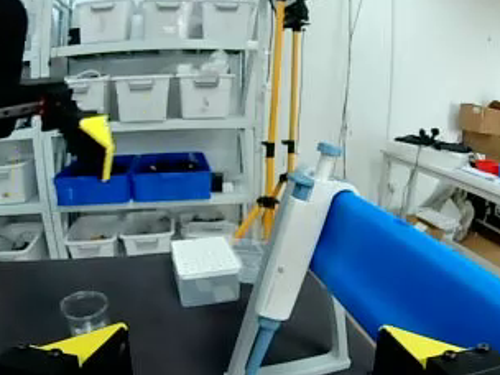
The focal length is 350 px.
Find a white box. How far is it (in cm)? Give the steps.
Location: (206, 263)
Edges: (176, 275), (241, 265)
Apparent span = √((241 - 176)² + (275 - 265)²) = 66 px
Real span ≈ 10.7 cm
Depth = focal length × real span / apparent span = 350 × 10.7 / 66 = 56.7 cm
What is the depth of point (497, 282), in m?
0.127
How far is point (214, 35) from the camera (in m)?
1.644
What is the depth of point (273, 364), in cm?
43.3
